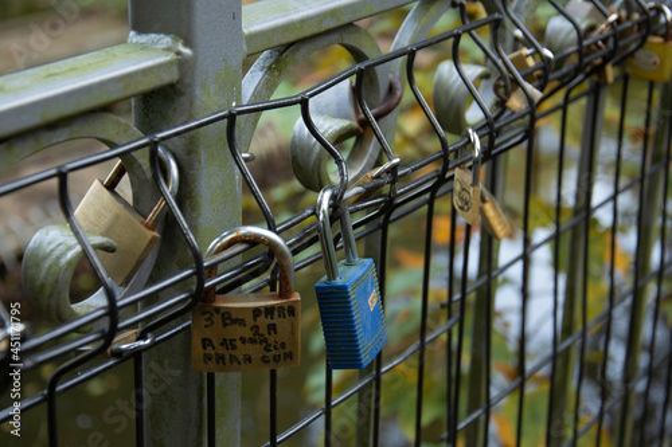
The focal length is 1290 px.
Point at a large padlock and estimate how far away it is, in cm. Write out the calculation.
Position in the image: (347, 295)
Edge pixels: (329, 187), (359, 368)
Size in the image = sqrt((359 - 329)**2 + (368 - 187)**2) = 183 px
Physical size ~ 8.5 cm
Distance = focal length * physical size / size in the image = 1290 * 8.5 / 183 = 59.9 cm
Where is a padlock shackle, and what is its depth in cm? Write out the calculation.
Position in the image: (262, 240)
Edge pixels: (207, 249), (293, 263)
Size in the image = sqrt((293 - 207)**2 + (263 - 249)**2) = 87 px
Physical size ~ 3.8 cm
Distance = focal length * physical size / size in the image = 1290 * 3.8 / 87 = 56.3 cm
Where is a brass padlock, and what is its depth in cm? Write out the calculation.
Position in the image: (247, 316)
Edge pixels: (233, 371), (270, 231)
Size in the image = sqrt((270 - 233)**2 + (371 - 231)**2) = 145 px
Physical size ~ 6.4 cm
Distance = focal length * physical size / size in the image = 1290 * 6.4 / 145 = 56.9 cm
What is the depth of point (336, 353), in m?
0.597
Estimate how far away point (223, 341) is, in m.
0.564
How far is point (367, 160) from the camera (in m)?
0.693
